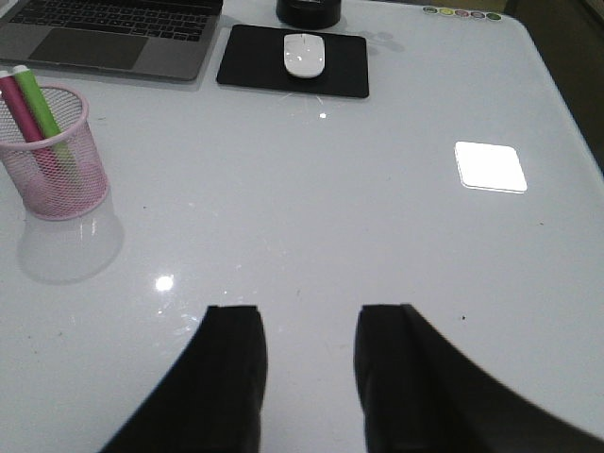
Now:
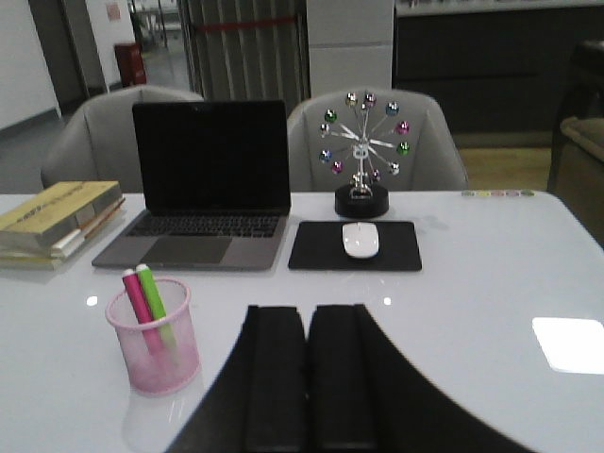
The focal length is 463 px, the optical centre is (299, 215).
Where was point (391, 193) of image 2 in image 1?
[344, 1]
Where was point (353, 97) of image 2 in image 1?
out of view
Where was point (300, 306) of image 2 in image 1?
[229, 129]
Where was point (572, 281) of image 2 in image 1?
[520, 121]
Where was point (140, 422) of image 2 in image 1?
[38, 249]
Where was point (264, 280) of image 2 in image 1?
[187, 94]
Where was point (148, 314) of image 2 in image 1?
[36, 130]
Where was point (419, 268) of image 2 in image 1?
[366, 95]
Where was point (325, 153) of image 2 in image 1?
out of view
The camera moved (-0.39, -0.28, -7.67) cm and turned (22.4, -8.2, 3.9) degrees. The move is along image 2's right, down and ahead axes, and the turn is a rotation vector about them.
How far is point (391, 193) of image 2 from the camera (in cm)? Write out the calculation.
Same point in image 1: (344, 1)
Lens distortion: small
With the camera's turn undone = (344, 1) rotated by (-22.4, 8.2, -3.9) degrees = (398, 189)
Parallax in x = 398 - 391 = 7 px, too small to triangulate
Depth by eye ≈ 95.3 cm
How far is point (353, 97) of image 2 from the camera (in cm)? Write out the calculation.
Same point in image 1: out of view, so can't triangulate
Depth by eye ≈ 82.0 cm
